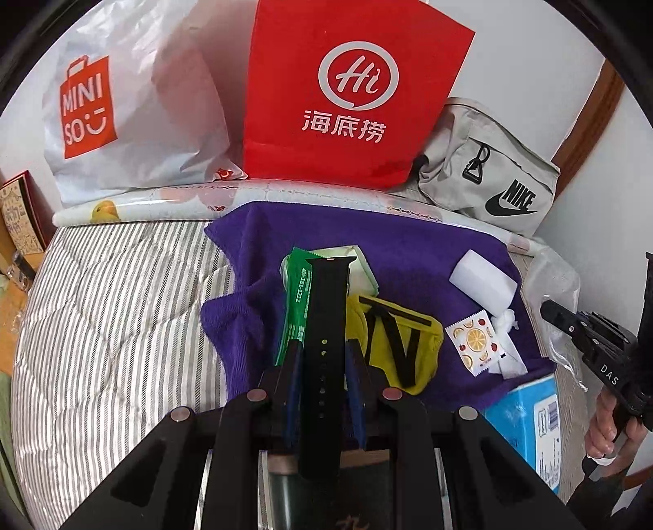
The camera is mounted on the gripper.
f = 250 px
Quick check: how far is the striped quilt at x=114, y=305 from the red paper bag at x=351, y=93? 31.7 centimetres
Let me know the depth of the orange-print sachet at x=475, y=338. 23.1 centimetres
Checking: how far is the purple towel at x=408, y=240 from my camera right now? 27.0 centimetres
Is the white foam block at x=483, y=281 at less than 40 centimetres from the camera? yes
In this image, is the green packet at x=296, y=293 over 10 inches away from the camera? no
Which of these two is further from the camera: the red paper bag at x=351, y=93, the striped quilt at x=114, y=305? the red paper bag
